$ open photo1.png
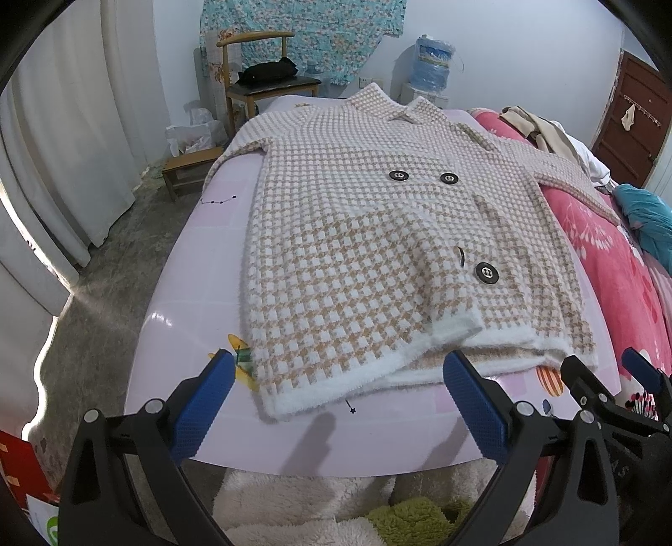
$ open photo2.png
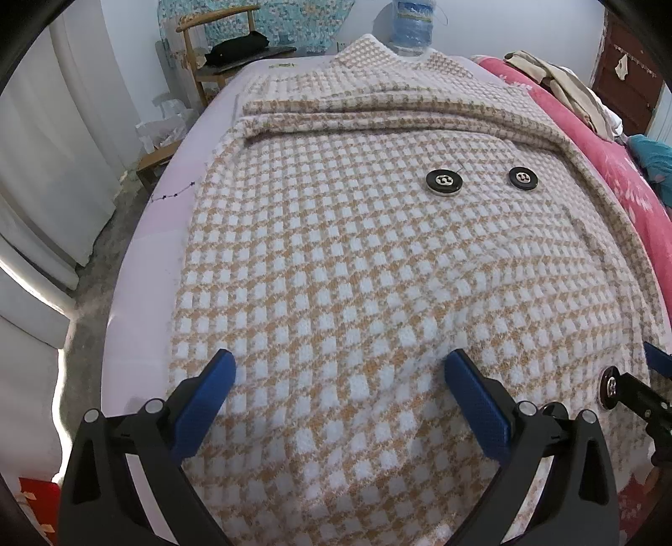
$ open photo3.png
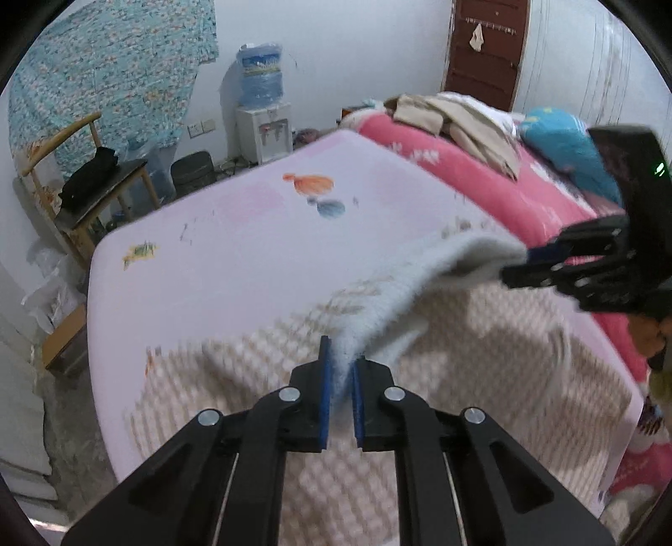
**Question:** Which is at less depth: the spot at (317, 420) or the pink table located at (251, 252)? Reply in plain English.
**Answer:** Of the spot at (317, 420) and the pink table located at (251, 252), the lower depth value goes to the spot at (317, 420).

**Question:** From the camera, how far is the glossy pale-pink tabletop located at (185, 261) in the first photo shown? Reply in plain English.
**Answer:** The depth at the glossy pale-pink tabletop located at (185, 261) in the first photo shown is 9.4 inches.

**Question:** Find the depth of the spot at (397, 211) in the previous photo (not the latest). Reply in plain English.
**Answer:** The spot at (397, 211) in the previous photo (not the latest) has a depth from the camera of 5.9 inches.

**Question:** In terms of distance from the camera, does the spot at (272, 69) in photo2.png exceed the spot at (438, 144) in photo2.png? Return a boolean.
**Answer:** True

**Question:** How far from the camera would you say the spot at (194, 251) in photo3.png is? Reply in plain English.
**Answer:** The spot at (194, 251) in photo3.png lies at roughly 11.5 inches from the camera.

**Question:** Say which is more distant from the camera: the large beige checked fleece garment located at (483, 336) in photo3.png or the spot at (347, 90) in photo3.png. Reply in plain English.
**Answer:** Between the large beige checked fleece garment located at (483, 336) in photo3.png and the spot at (347, 90) in photo3.png, the more distant from the lens is the spot at (347, 90) in photo3.png.

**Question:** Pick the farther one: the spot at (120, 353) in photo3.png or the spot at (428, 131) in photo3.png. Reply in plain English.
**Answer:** Measured from the camera, the farther of the spot at (120, 353) in photo3.png and the spot at (428, 131) in photo3.png is the spot at (428, 131) in photo3.png.

